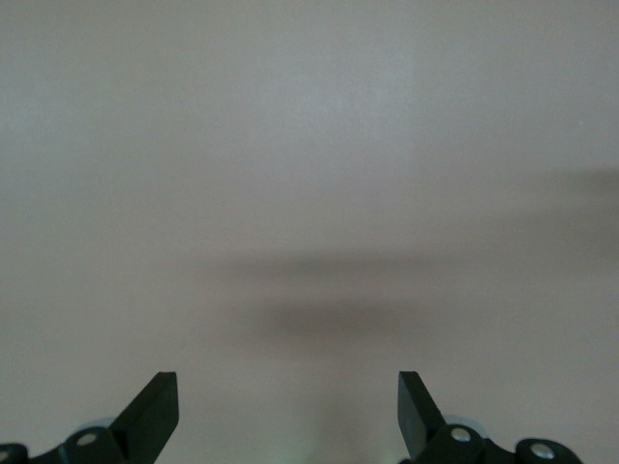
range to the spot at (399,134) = 50.4 cm.
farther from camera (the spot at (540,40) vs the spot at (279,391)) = The spot at (279,391).
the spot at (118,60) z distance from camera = 50.6 cm.
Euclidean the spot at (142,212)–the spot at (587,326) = 66.5 cm.
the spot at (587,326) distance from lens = 53.6 cm.
